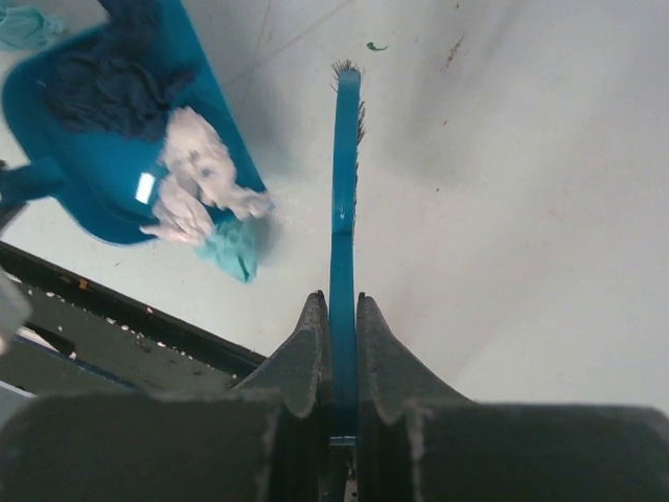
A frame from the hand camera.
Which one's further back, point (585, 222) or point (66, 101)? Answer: point (585, 222)
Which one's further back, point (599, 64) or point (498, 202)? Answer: point (498, 202)
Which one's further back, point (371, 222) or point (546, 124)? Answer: point (371, 222)
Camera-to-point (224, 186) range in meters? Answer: around 0.267 m
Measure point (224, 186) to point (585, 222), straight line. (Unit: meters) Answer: around 0.236 m
